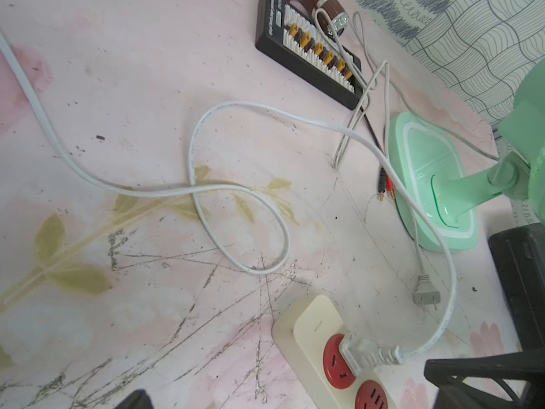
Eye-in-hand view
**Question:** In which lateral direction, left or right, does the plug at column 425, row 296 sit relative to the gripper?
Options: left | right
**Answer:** right

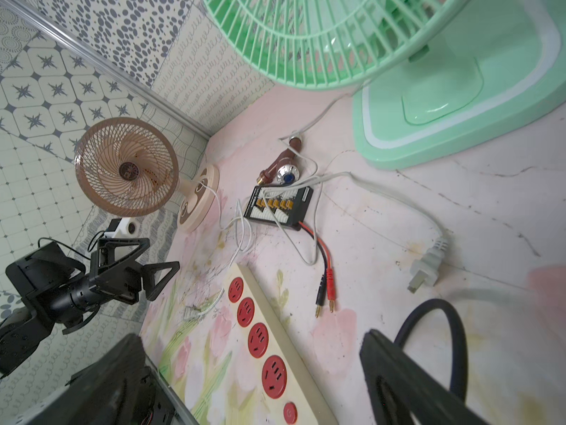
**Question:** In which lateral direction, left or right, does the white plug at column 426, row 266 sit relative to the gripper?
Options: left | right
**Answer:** right

